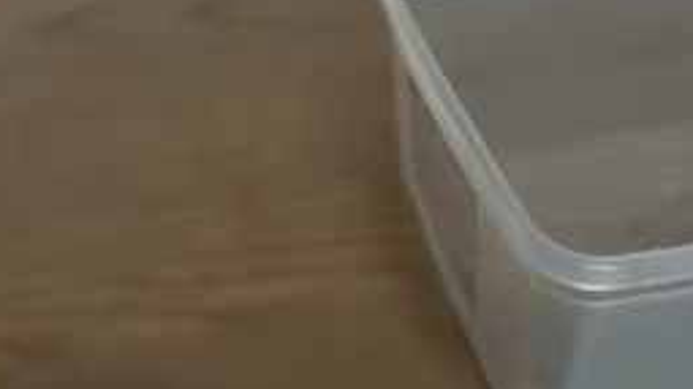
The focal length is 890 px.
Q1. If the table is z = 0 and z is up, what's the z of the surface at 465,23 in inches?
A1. ~3.0 inches

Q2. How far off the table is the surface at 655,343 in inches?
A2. ~2.7 inches

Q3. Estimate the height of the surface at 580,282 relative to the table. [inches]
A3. ~3.8 inches

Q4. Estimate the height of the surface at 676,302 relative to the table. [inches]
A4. ~3.3 inches

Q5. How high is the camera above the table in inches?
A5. ~9.8 inches

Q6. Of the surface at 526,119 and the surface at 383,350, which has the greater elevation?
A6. the surface at 526,119

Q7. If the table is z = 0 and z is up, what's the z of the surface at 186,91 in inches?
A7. ~0.0 inches

